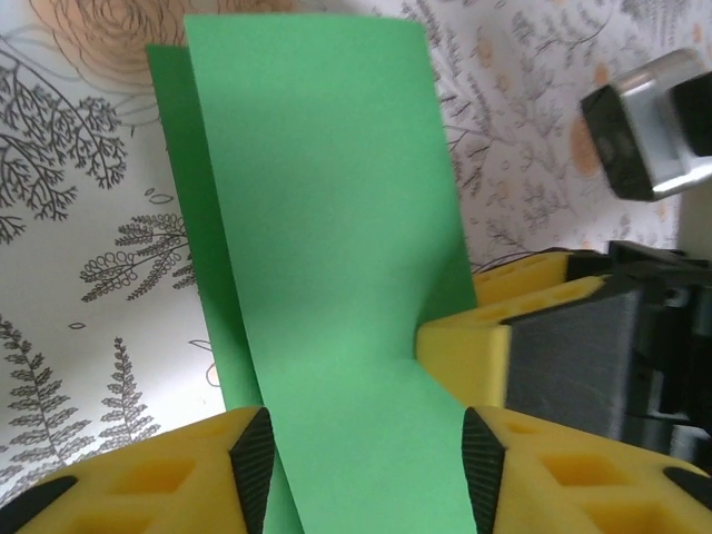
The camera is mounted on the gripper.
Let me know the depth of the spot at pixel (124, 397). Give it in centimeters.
11.6 cm.
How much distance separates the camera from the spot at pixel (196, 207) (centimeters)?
12.6 cm.
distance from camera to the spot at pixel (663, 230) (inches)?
14.1 in.
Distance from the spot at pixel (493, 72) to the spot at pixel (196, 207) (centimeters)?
16.6 cm.
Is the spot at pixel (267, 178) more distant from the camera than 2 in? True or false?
True.
